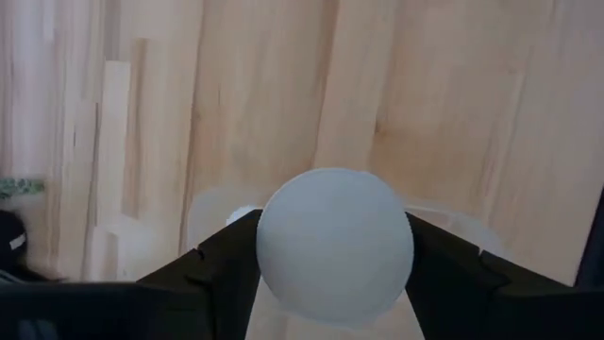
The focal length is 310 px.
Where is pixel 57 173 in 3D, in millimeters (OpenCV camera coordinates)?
(-306, 0, 374)

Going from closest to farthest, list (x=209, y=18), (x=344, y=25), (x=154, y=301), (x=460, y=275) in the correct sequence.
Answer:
(x=154, y=301)
(x=460, y=275)
(x=344, y=25)
(x=209, y=18)

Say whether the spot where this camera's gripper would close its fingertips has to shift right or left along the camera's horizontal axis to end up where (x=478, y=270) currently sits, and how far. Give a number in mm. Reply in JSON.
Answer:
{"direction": "right", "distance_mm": 26}

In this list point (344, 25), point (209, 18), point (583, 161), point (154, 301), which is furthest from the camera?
point (209, 18)

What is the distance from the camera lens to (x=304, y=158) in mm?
262

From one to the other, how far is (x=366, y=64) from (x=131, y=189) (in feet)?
0.908

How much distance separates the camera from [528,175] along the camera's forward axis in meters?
0.208

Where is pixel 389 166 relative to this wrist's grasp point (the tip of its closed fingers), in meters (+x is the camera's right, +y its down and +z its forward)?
(0.056, -0.024, 0.129)

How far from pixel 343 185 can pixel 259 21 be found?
0.756 ft

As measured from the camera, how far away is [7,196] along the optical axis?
1.326ft

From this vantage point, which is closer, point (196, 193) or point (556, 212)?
point (556, 212)

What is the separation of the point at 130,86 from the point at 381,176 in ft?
0.897

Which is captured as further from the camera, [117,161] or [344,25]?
[117,161]

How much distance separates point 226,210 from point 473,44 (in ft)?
0.805

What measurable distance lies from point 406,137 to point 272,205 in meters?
0.173

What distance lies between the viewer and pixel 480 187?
0.717ft

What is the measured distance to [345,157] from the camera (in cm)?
25.0

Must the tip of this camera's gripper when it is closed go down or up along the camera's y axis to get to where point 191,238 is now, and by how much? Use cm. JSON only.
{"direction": "down", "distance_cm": 4.8}

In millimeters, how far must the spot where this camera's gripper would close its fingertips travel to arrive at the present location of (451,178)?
152

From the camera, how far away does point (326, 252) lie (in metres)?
0.082

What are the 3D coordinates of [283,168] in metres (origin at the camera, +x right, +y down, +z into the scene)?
(-0.018, -0.004, 0.270)

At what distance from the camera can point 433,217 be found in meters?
0.231

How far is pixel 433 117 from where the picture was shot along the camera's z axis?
0.225 metres

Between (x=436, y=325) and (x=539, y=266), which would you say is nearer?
(x=436, y=325)

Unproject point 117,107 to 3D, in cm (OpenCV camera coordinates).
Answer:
(-20.3, -7.2, 32.9)

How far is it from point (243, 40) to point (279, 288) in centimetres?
24.4

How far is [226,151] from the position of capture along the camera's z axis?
0.946ft
